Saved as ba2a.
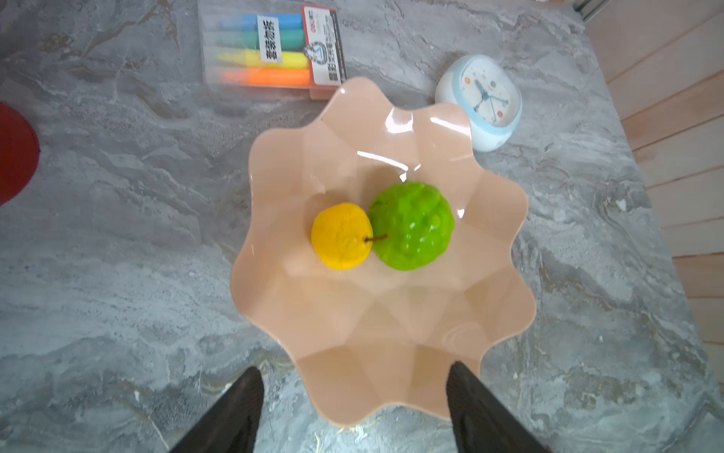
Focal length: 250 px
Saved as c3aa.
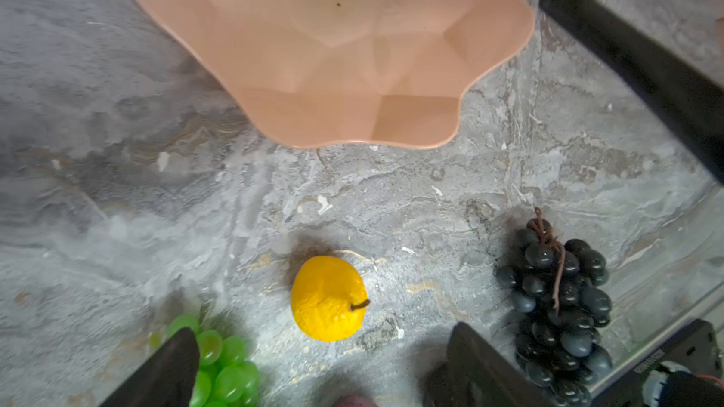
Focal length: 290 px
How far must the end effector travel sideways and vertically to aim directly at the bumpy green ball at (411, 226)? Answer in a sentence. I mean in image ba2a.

The offset is 46 millimetres right and 4 millimetres up.

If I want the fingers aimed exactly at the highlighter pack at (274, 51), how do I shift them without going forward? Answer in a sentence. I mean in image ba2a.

Shift it 74 millimetres left and 125 millimetres up.

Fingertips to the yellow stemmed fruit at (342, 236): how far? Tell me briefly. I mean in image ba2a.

Looks like 112 millimetres.

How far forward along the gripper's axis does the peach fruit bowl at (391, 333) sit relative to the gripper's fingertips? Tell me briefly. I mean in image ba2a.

The peach fruit bowl at (391, 333): 104 millimetres.

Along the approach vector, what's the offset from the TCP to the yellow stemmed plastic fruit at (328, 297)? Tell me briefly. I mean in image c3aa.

Approx. 67 millimetres.

